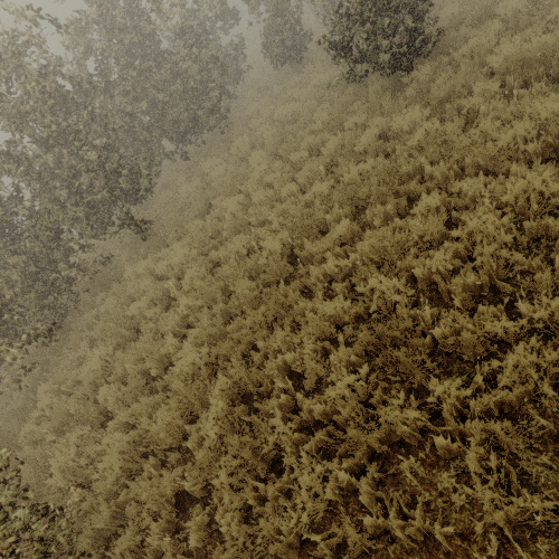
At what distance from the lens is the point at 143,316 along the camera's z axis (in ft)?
25.9

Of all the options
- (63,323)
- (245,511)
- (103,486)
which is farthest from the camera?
(63,323)

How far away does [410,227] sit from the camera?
5208 millimetres

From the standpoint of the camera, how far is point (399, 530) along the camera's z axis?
3121mm

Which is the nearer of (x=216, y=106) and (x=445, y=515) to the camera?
(x=445, y=515)

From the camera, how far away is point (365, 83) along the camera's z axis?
11.3 metres

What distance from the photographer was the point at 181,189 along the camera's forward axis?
41.3 ft

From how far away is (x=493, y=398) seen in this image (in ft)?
11.1

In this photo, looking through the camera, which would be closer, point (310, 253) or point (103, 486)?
point (103, 486)

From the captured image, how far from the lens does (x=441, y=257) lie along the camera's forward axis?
4794 millimetres

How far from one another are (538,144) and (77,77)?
13.5 m

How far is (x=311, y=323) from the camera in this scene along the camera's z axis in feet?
16.5

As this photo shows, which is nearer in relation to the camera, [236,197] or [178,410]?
[178,410]

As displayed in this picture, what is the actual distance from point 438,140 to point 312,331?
4.06m

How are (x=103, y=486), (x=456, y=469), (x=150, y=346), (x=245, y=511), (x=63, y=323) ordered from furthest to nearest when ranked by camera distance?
1. (x=63, y=323)
2. (x=150, y=346)
3. (x=103, y=486)
4. (x=245, y=511)
5. (x=456, y=469)

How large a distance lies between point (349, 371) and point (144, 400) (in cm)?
331

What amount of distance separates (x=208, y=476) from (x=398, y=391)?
2469mm

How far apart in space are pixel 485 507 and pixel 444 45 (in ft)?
34.4

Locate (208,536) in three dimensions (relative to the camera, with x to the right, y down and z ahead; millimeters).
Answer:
(-840, 2996, 4048)

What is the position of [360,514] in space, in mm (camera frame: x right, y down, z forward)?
(764, 2266, 3460)

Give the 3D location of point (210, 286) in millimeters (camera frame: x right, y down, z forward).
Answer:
(-1402, 154, 7067)

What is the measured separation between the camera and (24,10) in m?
7.77
